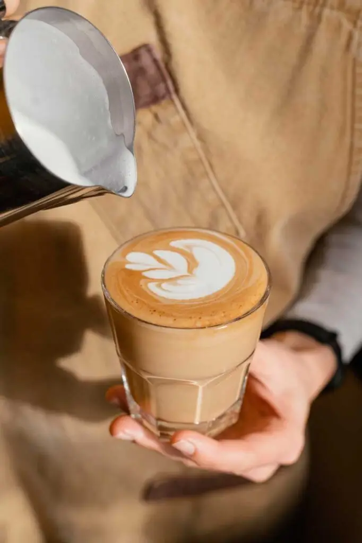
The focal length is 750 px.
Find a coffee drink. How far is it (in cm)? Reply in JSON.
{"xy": [185, 324], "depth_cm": 35.1}
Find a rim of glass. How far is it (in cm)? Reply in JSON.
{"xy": [206, 327], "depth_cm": 35.1}
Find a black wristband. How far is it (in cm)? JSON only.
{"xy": [316, 335], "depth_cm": 47.9}
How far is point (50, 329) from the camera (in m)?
0.430
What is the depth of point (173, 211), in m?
0.441
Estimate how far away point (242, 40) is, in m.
0.424
